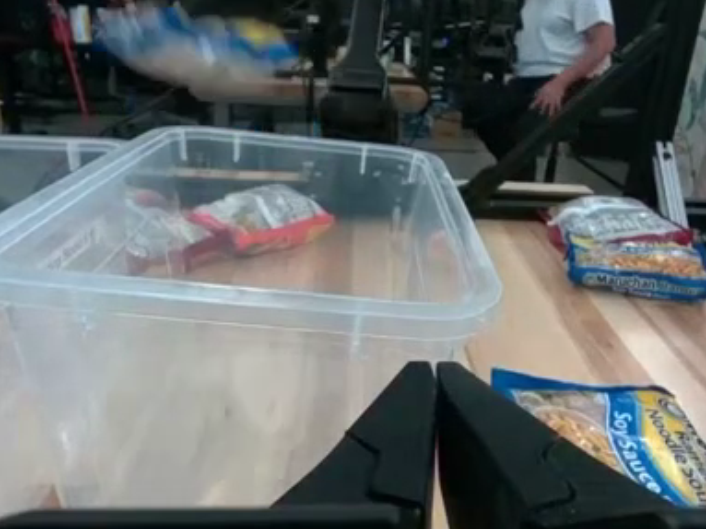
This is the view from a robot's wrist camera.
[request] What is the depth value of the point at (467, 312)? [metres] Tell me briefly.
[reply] The point at (467, 312) sits about 0.20 metres away.
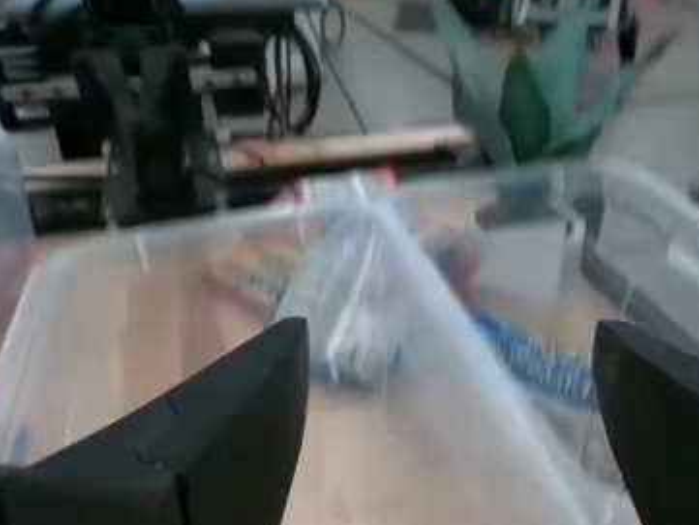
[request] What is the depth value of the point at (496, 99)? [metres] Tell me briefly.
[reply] The point at (496, 99) sits about 0.43 metres away.
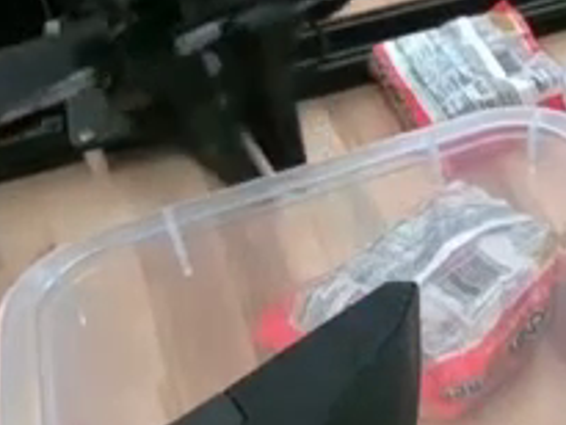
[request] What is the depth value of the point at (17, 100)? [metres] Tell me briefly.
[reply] The point at (17, 100) sits about 0.35 metres away.
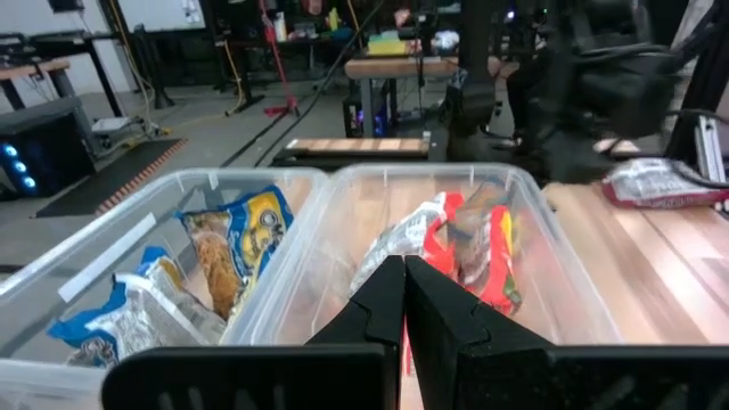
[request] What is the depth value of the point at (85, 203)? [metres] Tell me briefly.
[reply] The point at (85, 203) sits about 2.62 metres away.
